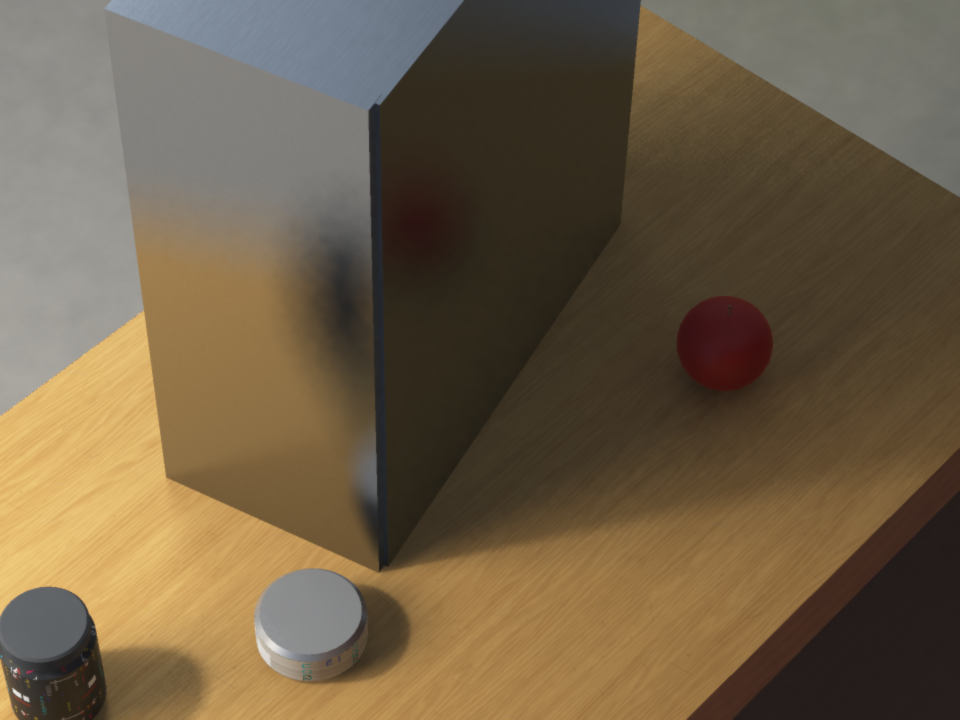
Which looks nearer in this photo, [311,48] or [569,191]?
[311,48]

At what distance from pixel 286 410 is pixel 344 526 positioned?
123 mm

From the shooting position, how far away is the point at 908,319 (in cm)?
207.4

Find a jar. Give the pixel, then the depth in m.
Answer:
(51,656), 1.720 m

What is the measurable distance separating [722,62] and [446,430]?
1.847 ft

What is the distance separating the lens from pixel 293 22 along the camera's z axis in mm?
1565

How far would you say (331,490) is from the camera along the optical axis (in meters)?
1.843

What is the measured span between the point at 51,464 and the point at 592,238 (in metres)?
0.494

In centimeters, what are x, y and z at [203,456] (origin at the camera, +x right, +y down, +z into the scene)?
(-21.6, 7.5, 189.9)

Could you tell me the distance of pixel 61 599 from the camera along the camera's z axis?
1752mm

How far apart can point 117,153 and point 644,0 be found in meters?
0.774

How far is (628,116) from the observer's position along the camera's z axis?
2.034m

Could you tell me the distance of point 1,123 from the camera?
322.3 centimetres

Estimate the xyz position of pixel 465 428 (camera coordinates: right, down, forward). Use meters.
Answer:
(-0.012, 0.055, 1.946)

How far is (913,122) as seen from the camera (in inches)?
128.19

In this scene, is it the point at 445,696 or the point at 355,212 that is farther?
the point at 445,696

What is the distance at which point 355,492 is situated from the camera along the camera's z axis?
1.828 m

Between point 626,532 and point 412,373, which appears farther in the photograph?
point 626,532
